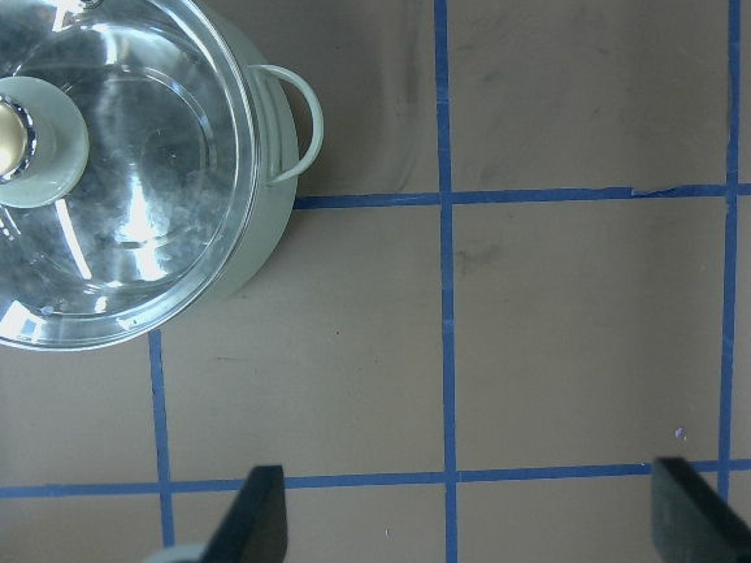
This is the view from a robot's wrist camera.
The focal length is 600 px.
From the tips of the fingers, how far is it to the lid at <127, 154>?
Roughly 0.295 m.
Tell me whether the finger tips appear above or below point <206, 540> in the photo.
Above.
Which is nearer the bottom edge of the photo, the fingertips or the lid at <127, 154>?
The fingertips.
